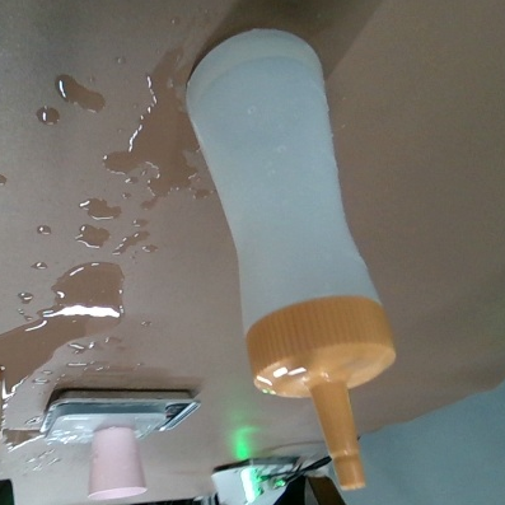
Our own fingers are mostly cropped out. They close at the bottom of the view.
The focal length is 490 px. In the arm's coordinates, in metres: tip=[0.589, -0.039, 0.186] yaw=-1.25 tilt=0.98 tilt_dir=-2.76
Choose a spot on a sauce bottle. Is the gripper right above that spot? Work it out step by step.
Sauce bottle: at (286, 227)
Where the gripper would land: (135, 92)
Gap right in the picture ≈ 0.055 m
Gap up in the picture ≈ 0.023 m (measured parallel to the ground, though from here the point appears below the landing spot)
Picture right, in the arm's axes = (cos(yaw), sin(yaw)) = (cos(-1.25), sin(-1.25)) = (0.315, -0.949)
Picture up, in the arm's axes = (-sin(yaw), cos(yaw)) = (0.949, 0.315)
Move = gap right · picture right + gap up · picture up = 0.055 · (0.315, -0.949) + 0.023 · (0.949, 0.315) = (0.039, -0.045) m
Target = tip + move = (0.589, -0.039) + (0.039, -0.045) = (0.628, -0.084) m
Distance to move = √(0.039² + (-0.045)²) = 0.060 m
Lined up (within 0.02 m)? 0.060 ≥ 0.02, so no
